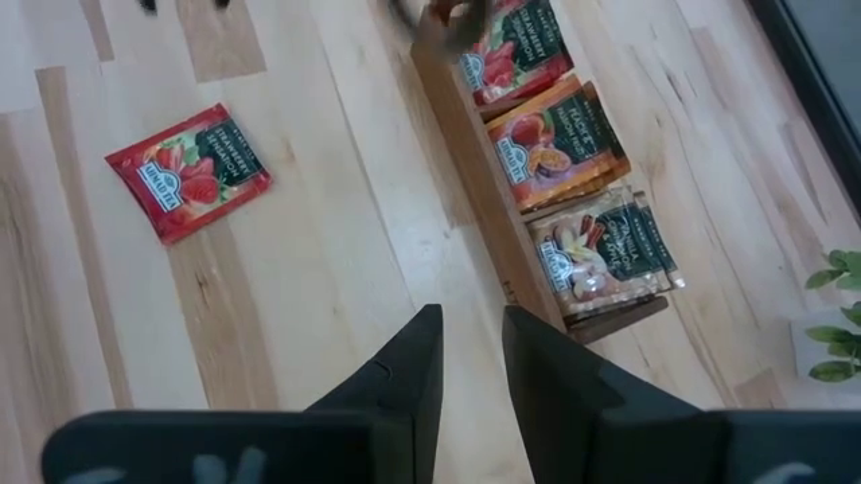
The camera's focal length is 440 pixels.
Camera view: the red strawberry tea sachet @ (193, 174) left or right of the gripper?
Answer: left
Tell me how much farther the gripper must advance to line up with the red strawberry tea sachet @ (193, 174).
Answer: 173 millimetres
